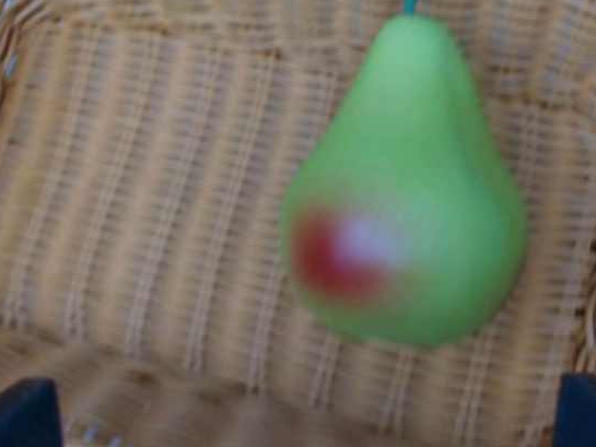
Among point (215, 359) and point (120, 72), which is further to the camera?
point (120, 72)

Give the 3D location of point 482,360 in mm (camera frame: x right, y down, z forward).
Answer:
(63, 47, 225)

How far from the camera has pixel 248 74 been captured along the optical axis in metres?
0.256

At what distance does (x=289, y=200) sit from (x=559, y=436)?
0.105 metres

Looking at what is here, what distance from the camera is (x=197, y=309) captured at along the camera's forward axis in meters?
0.240

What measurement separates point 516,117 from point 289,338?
114 mm

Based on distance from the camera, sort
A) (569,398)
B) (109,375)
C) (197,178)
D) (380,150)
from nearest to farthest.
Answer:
1. (569,398)
2. (380,150)
3. (109,375)
4. (197,178)

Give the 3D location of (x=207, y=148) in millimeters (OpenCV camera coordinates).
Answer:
(-35, -29, 252)

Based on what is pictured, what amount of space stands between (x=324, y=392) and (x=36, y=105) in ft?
0.522

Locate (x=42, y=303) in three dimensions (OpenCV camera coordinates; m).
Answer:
(-0.096, 0.030, 0.248)

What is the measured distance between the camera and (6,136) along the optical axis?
0.865 feet

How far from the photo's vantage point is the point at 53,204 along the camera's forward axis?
0.837 feet

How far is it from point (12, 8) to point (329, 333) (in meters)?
0.178

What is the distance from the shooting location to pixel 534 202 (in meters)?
0.234

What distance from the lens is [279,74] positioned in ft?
0.836

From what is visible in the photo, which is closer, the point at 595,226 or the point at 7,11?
the point at 595,226

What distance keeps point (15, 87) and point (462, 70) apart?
177 mm

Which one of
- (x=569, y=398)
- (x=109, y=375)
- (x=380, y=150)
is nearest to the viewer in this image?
(x=569, y=398)

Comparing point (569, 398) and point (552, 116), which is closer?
point (569, 398)

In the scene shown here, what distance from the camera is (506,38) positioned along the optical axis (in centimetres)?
22.5

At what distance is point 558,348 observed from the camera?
0.222m

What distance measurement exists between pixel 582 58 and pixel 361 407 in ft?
0.456

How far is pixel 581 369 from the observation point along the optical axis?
219 millimetres
